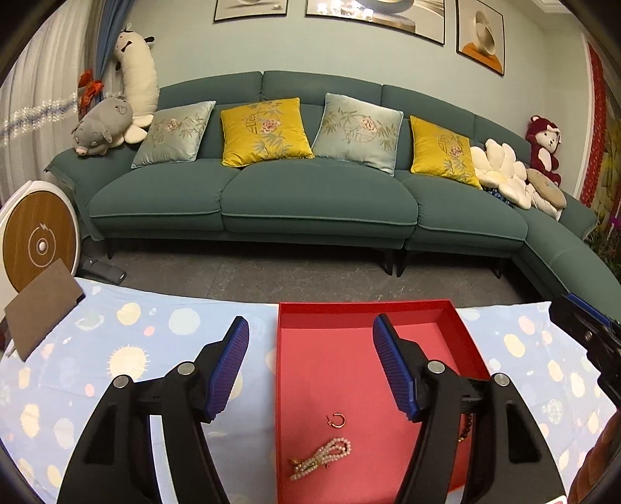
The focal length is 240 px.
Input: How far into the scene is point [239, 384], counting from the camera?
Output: 0.235 m.
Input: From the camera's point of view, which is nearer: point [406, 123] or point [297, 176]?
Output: Point [297, 176].
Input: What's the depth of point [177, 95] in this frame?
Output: 1.063 m.
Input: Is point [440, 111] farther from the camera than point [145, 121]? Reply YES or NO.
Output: YES.
